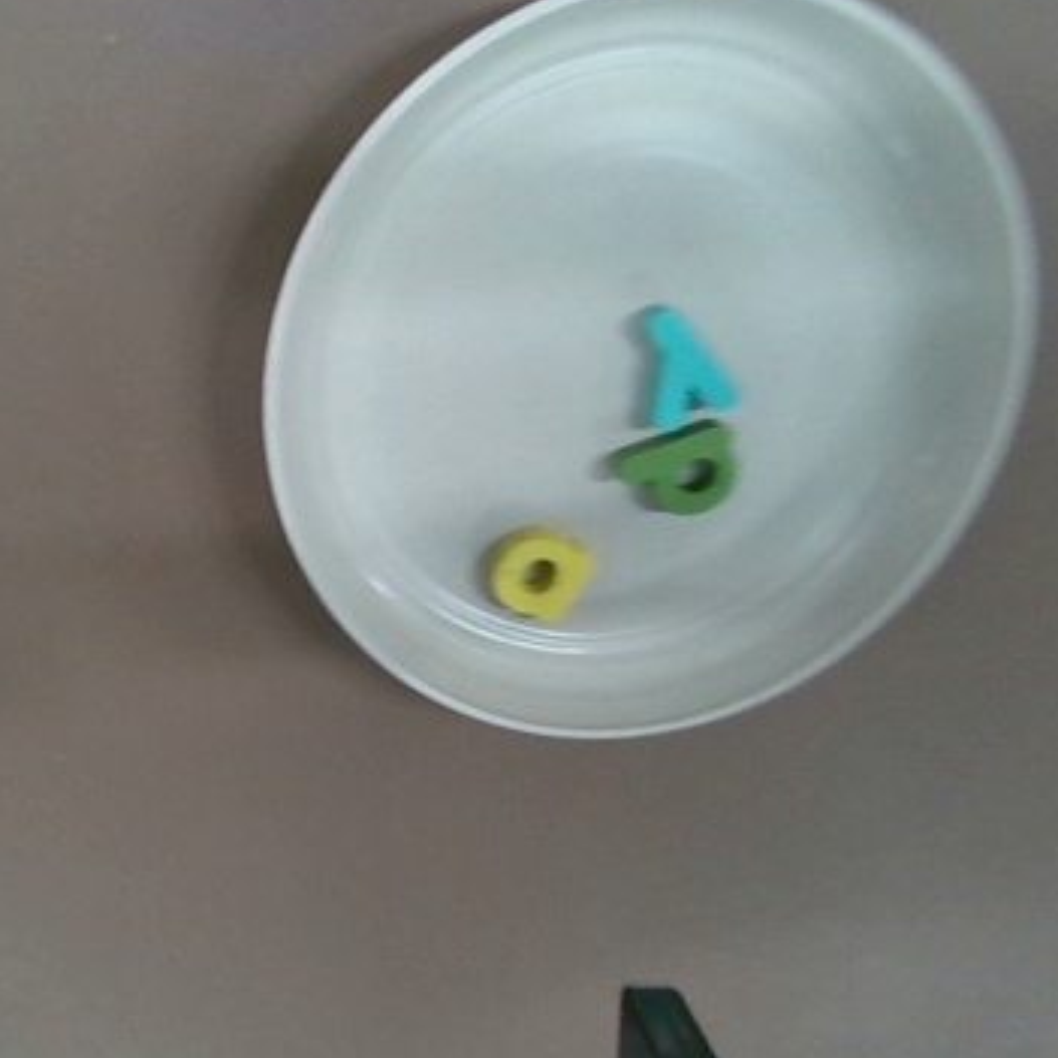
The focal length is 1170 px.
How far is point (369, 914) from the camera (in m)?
0.385
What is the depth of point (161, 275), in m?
0.289
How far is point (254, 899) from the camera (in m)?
0.377
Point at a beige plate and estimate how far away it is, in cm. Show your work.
Position in the image: (417, 194)
Opposite edges: (360, 642), (944, 58)
Apparent size = sqrt((944 - 360)^2 + (642 - 58)^2) = 826 px
Actual size ≈ 19.7 cm
Distance from the camera = focal length * actual size / apparent size = 1170 * 19.7 / 826 = 27.9 cm
